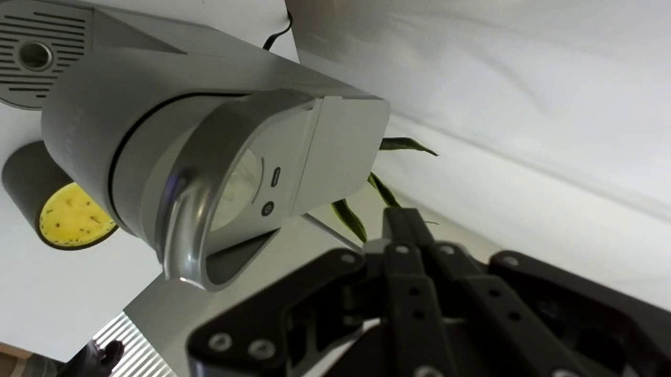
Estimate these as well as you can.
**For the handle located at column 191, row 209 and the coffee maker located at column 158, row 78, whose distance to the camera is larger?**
the coffee maker

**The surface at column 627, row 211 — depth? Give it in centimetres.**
Approximately 71.1 centimetres.

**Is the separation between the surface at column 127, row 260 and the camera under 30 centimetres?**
No

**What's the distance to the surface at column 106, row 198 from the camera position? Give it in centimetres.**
21.8 centimetres or so.

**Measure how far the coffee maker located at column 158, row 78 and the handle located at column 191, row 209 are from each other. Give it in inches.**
roughly 4.1 inches

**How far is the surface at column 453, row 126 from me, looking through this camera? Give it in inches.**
The depth is 33.6 inches.

